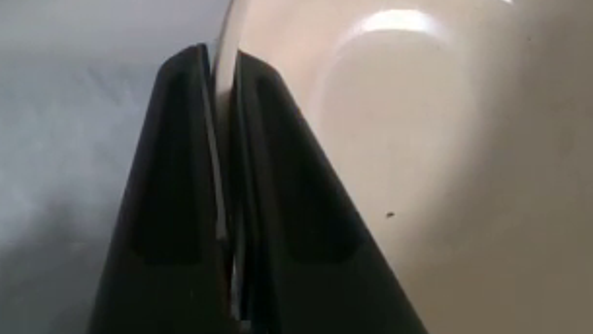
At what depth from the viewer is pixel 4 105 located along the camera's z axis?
0.640m

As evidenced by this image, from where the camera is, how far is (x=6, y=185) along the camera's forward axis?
641 millimetres

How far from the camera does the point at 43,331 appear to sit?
2.166 ft

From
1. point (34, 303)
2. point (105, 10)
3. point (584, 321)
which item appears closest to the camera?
point (584, 321)

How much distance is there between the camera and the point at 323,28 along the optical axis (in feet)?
0.497

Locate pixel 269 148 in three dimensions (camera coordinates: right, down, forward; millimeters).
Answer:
(-4, -3, 90)

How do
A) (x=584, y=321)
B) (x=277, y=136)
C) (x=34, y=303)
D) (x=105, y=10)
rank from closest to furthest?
(x=277, y=136) → (x=584, y=321) → (x=105, y=10) → (x=34, y=303)

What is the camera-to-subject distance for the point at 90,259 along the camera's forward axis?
684 millimetres

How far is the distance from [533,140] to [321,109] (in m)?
0.055

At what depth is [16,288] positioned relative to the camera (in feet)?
2.121

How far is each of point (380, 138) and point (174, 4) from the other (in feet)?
1.059

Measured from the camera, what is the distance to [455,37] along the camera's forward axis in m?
0.168

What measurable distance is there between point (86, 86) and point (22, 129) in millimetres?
86

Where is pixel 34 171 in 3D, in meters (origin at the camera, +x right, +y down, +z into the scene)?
(-0.284, 0.007, 0.655)

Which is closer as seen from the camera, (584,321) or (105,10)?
(584,321)

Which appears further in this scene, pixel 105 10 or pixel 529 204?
pixel 105 10

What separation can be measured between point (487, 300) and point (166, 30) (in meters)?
0.413

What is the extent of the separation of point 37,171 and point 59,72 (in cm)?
11.3

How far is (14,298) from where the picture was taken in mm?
646

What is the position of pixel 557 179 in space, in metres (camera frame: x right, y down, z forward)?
(0.062, 0.002, 0.172)

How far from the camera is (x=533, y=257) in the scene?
0.169 meters

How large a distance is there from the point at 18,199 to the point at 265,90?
24.51 inches

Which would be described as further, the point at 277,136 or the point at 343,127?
the point at 343,127
